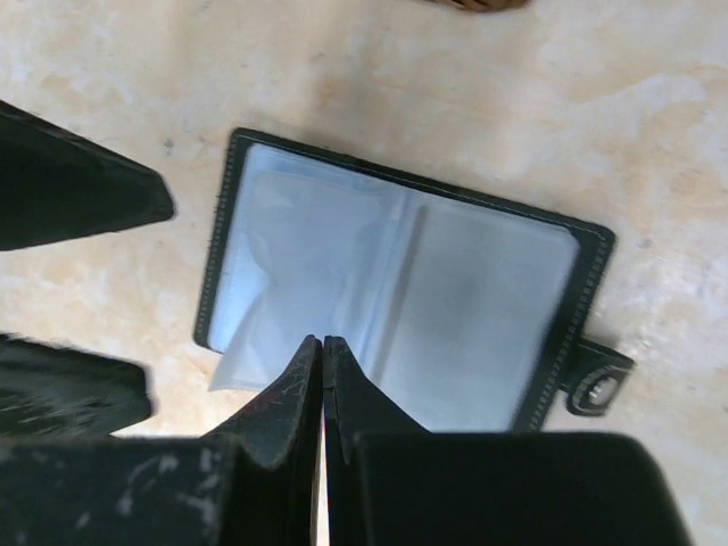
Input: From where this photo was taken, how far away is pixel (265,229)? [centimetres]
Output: About 21.9 cm.
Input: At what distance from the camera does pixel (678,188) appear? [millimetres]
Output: About 170 mm.
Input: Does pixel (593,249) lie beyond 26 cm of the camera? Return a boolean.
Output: False
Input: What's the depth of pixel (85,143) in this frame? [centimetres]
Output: About 11.6 cm.
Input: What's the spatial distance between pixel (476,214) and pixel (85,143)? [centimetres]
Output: About 13.2 cm.
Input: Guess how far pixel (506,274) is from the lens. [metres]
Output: About 0.189 m.
